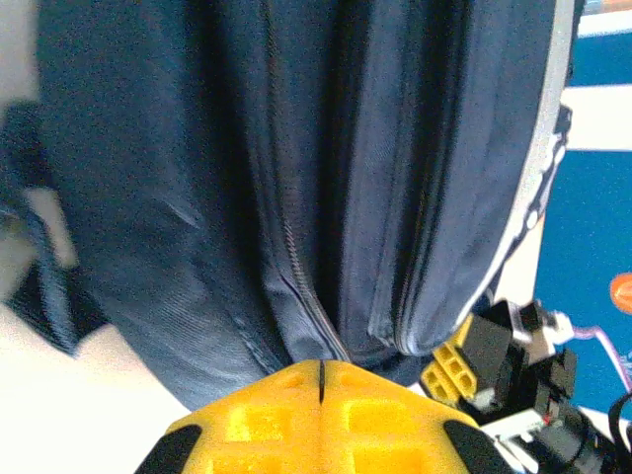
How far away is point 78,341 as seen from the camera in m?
0.126

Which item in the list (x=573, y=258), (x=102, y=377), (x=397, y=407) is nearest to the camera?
(x=397, y=407)

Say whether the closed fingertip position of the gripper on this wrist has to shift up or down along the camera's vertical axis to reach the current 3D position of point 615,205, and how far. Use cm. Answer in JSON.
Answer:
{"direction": "up", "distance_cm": 8.1}

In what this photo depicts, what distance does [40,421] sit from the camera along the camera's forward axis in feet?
0.395

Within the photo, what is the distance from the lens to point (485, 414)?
26.8cm

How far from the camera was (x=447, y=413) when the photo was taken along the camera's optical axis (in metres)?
0.066

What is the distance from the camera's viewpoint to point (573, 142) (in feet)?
2.169

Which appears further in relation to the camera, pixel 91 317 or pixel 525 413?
pixel 525 413

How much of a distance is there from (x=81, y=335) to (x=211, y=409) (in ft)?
0.272

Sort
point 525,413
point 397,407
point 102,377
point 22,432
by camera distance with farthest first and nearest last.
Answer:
point 525,413
point 102,377
point 22,432
point 397,407

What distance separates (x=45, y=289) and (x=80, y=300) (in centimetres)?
1.3

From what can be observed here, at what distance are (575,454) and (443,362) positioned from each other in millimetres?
101

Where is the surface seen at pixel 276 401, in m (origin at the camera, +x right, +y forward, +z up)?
(-0.007, 0.072, -0.031)

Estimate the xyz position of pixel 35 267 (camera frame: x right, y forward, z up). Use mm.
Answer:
(-83, 113, -10)

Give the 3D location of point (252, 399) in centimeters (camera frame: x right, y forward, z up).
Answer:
(-1.2, 7.2, -3.1)

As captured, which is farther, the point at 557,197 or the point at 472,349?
the point at 557,197

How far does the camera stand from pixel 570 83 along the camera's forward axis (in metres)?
0.678

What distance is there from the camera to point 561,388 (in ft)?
0.824

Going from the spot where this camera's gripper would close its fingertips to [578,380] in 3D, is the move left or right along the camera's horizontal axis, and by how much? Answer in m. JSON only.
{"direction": "right", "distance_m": 0.408}

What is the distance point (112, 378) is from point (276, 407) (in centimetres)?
9.7

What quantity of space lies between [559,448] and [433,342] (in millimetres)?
144

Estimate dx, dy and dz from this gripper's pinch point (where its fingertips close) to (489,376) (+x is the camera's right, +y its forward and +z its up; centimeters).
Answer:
(11.4, 16.6, -6.1)

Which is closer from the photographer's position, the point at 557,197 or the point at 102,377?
the point at 102,377

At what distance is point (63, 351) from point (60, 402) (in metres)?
0.019

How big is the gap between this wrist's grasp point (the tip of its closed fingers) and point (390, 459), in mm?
36

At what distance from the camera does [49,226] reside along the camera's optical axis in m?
0.114

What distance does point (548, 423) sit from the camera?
24.9 cm
